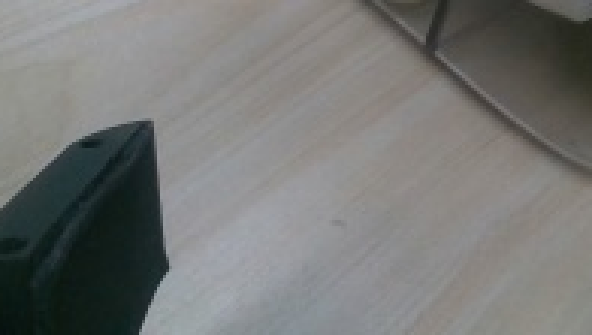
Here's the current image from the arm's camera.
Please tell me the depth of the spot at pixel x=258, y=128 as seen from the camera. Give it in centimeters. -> 16.9 centimeters
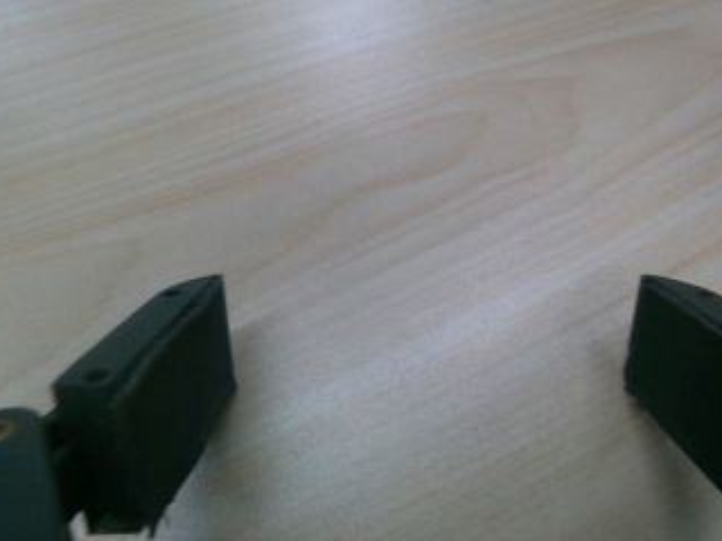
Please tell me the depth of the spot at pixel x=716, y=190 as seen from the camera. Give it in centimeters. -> 12.1 centimeters
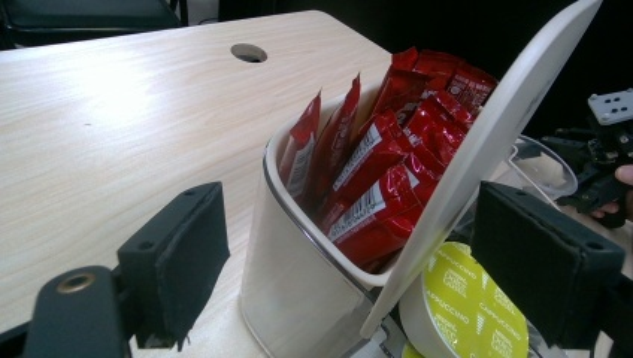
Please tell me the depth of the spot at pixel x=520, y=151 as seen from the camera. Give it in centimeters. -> 42.1 centimeters
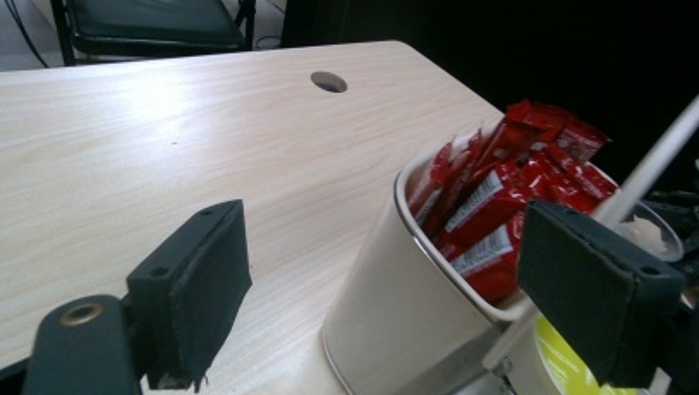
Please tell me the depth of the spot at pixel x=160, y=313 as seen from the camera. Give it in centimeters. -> 6.3 centimeters
